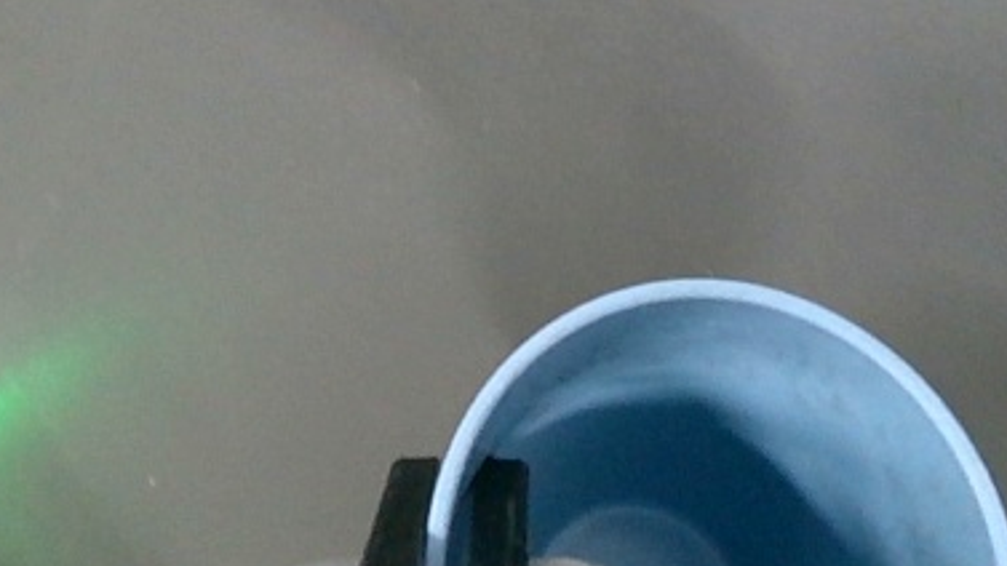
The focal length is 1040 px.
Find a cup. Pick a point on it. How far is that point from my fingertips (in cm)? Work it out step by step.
Where the fingertips would meet: at (461, 565), depth ≈ 16.4 cm
Cup: at (735, 521), depth ≈ 21.0 cm
Forward = object depth - fingertip depth = 21.0 - 16.4 = 4.6 cm
Right of the fingertips ≈ 5.3 cm
Down from the fingertips ≈ 0.8 cm
Distance = √(forward² + right² + down²) = √(4.6² + 5.3² + 0.8²) = 7.1 cm
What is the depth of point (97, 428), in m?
0.468
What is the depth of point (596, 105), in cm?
26.7
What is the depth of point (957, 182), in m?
0.227
